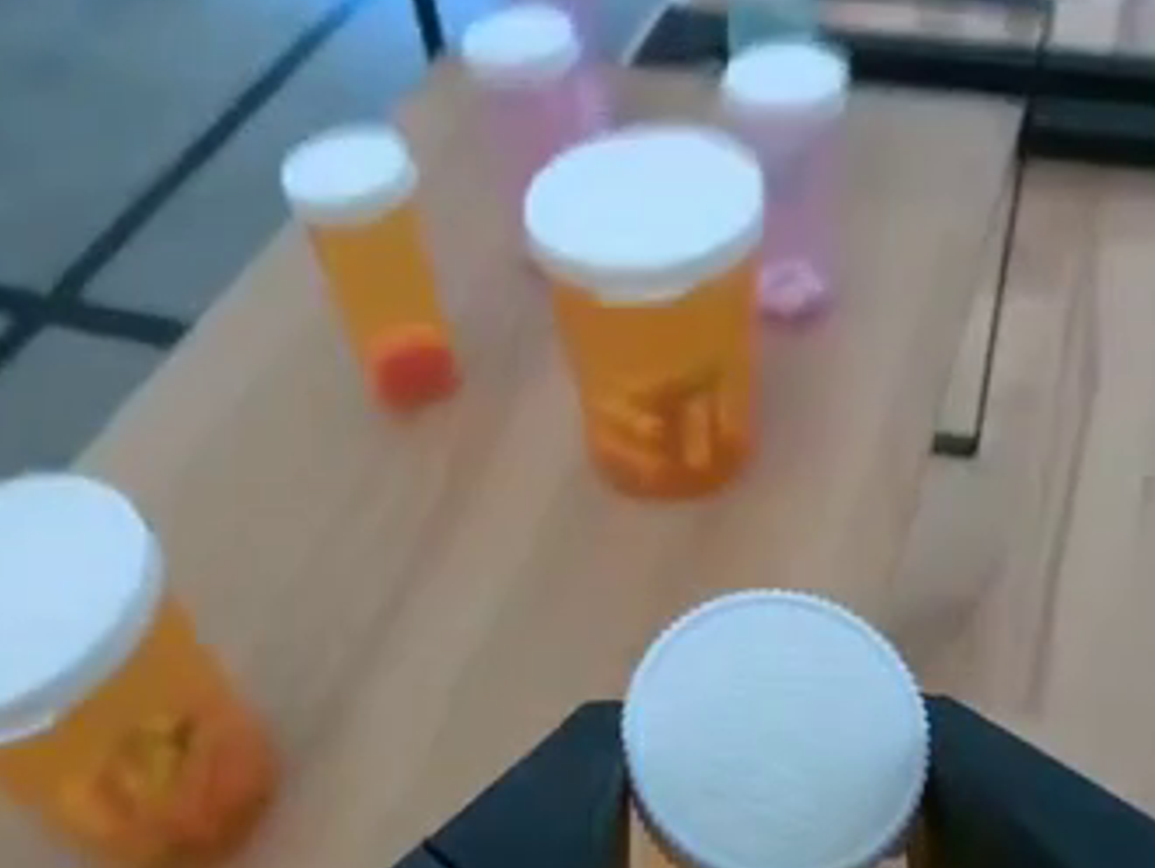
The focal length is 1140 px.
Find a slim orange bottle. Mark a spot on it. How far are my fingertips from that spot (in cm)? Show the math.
Where the fingertips would meet: pixel (760, 755), depth ≈ 11.0 cm
Slim orange bottle: pixel (344, 176), depth ≈ 23.6 cm
Ahead = object depth − fingertip depth = 23.6 − 11.0 = 12.6 cm
Right of the fingertips ≈ -7.5 cm
Down from the fingertips ≈ -9.9 cm
Total distance = √(ahead² + right² + down²) = √(12.6² + (-7.5)² + (-9.9)²) = 17.7 cm
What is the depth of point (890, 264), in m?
0.300
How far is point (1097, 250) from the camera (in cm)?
52.2
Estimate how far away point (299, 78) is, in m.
2.386
